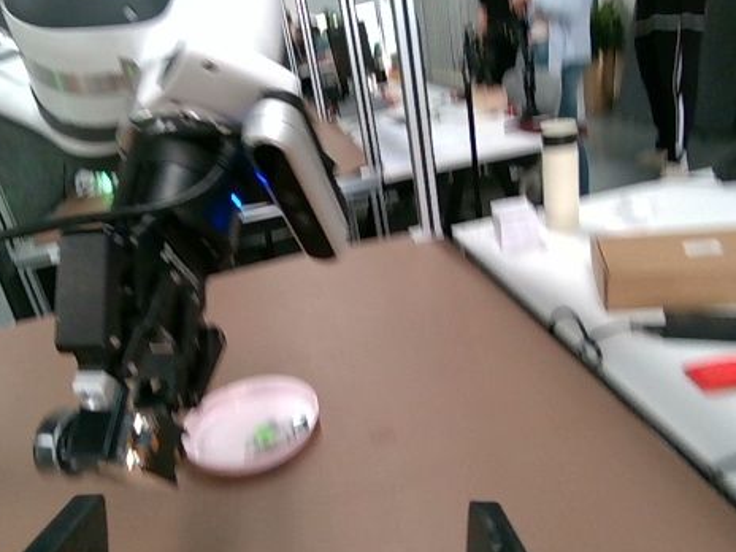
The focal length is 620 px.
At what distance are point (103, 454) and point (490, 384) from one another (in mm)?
586

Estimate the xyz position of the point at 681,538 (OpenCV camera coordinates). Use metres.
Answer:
(0.283, 0.238, 0.562)

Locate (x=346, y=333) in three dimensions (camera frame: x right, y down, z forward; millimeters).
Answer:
(-37, 96, 1018)

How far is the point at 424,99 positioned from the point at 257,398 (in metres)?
0.766

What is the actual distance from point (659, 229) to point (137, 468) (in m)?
1.149

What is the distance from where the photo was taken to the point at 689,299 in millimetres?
933

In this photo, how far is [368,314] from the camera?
1069 millimetres

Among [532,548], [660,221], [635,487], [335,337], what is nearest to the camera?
[532,548]

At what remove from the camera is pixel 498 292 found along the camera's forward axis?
1076 mm

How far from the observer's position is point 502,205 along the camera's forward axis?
1306 millimetres

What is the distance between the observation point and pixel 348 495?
26.43 inches

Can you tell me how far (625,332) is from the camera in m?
0.903

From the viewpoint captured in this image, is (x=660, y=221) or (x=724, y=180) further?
(x=724, y=180)

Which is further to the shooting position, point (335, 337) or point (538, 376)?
point (335, 337)

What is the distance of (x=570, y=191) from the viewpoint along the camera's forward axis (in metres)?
1.275

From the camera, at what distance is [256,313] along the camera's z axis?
1.145m

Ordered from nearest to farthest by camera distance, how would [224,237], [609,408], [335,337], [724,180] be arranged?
[224,237], [609,408], [335,337], [724,180]

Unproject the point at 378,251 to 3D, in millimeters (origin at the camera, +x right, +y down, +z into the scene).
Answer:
(21, -53, 1342)

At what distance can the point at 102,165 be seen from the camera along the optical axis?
0.411 meters

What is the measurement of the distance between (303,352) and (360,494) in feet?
1.124

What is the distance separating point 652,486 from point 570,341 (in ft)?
0.996

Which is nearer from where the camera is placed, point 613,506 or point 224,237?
point 224,237

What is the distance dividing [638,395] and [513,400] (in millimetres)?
150
